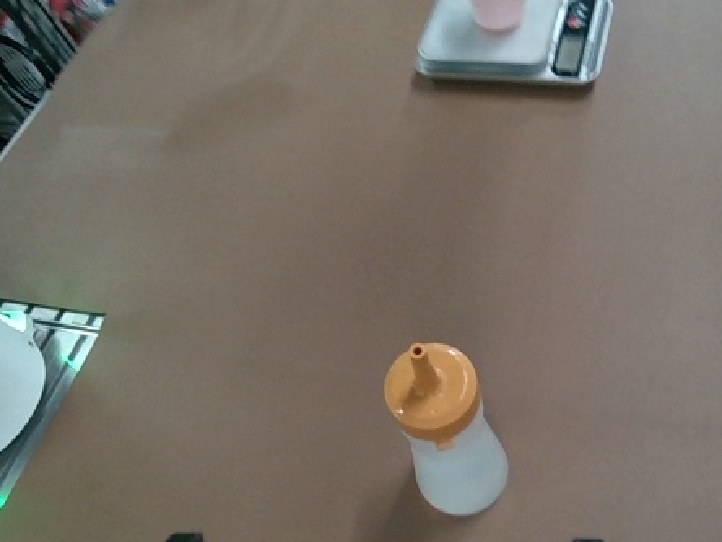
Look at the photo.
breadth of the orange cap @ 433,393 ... 5 cm.
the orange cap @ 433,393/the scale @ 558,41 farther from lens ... The scale.
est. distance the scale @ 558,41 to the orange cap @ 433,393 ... 51 cm.
